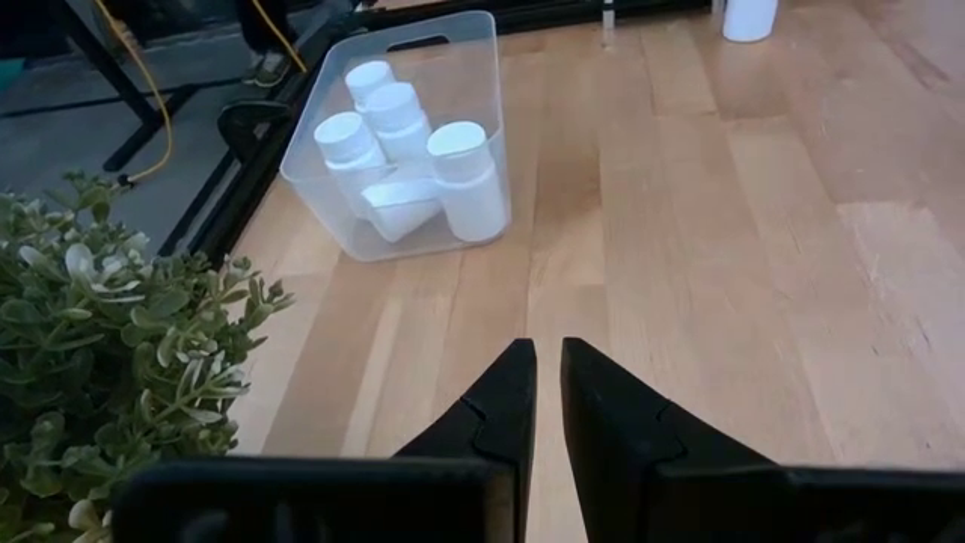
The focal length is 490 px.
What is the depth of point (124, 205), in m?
2.045
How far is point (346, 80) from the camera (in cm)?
38.0
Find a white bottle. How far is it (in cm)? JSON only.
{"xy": [463, 165], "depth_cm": 29.0}
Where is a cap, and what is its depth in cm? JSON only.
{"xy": [343, 134], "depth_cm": 32.7}
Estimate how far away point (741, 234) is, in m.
0.299
